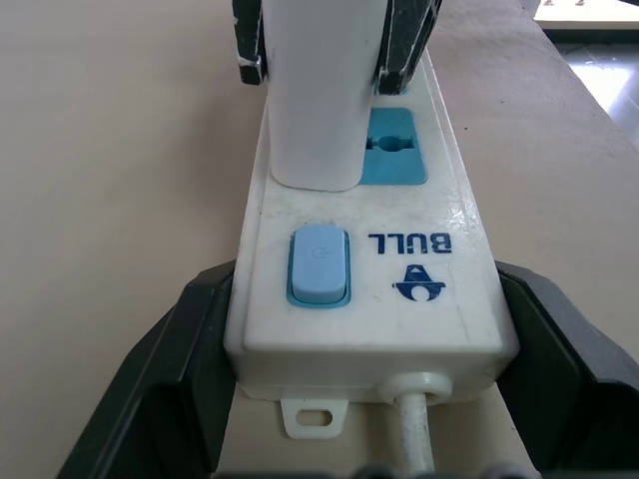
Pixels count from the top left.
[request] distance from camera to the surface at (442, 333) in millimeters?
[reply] About 77 mm from the camera.
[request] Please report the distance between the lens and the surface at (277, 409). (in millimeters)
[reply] Roughly 101 mm from the viewpoint.
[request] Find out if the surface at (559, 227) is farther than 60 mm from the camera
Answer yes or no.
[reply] yes
